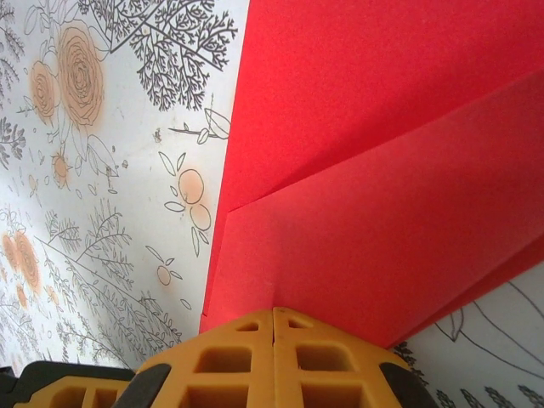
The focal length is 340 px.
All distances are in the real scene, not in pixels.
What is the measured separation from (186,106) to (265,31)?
36 mm

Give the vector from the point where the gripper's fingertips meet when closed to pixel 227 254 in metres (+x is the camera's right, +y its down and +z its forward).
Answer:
(-0.014, -0.019, 0.005)

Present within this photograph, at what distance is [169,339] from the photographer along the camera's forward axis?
0.136 metres

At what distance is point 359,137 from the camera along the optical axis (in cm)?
6.7

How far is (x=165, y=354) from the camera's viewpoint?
0.223 feet

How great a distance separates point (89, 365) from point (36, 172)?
0.398 ft

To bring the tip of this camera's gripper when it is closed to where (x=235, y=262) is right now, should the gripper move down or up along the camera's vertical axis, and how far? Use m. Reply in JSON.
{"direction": "up", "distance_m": 0.017}

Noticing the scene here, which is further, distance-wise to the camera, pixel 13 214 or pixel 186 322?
pixel 13 214

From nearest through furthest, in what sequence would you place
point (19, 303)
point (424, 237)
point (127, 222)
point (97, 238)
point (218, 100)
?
point (424, 237) → point (218, 100) → point (127, 222) → point (97, 238) → point (19, 303)

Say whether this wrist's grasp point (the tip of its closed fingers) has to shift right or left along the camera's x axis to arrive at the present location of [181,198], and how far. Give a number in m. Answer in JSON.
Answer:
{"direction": "left", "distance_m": 0.031}

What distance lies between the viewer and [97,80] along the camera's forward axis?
12.9 centimetres

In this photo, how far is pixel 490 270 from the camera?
57mm

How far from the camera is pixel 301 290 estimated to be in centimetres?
8.4

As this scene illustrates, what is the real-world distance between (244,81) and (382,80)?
0.035 meters

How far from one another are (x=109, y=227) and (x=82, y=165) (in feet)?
0.104

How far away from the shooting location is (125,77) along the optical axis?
11.6 centimetres

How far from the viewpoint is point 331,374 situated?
2.38 inches

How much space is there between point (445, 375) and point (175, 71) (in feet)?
0.340

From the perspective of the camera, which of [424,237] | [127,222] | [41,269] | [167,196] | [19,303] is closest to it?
[424,237]

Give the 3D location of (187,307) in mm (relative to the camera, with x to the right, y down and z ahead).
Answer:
(-31, 38, 123)

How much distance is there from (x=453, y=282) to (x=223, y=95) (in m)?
0.070

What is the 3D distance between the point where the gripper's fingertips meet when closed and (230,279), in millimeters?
19

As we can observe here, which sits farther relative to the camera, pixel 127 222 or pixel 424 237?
pixel 127 222

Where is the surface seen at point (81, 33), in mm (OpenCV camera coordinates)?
(-75, -66, 129)

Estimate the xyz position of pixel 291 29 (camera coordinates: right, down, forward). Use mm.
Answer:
(4, -37, 71)

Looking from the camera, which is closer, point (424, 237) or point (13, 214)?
point (424, 237)

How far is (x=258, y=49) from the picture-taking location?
7.7 cm
